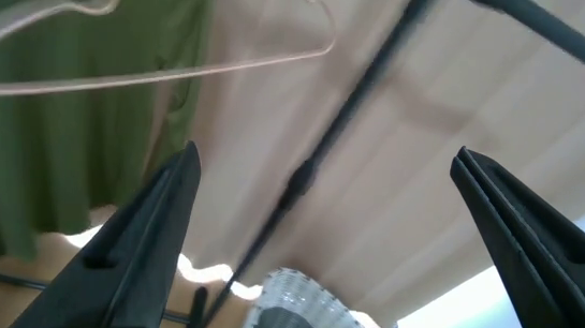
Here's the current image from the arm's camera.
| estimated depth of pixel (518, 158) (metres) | 0.74 |
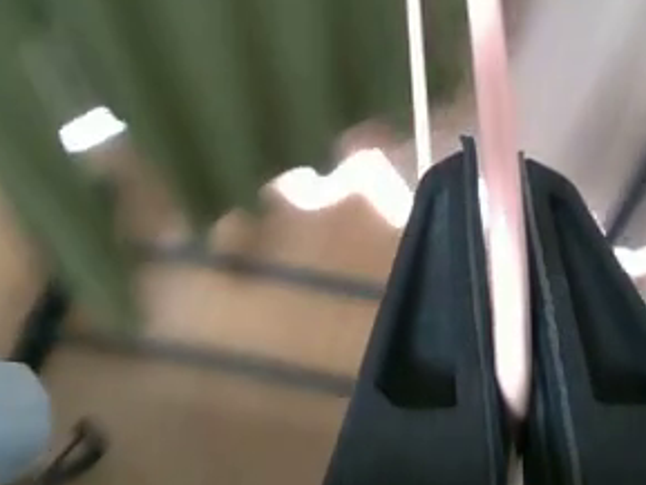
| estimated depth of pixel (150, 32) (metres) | 0.52 |
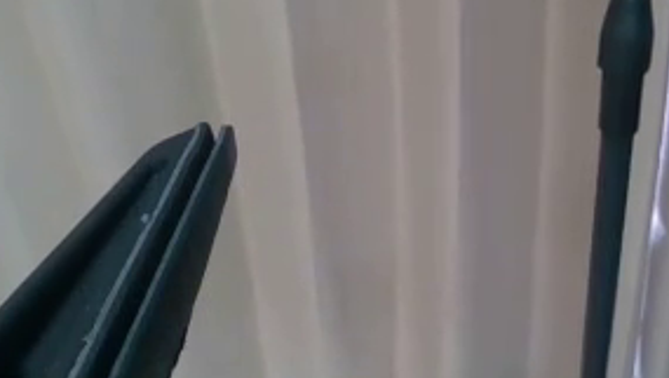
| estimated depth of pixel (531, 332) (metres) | 0.86 |
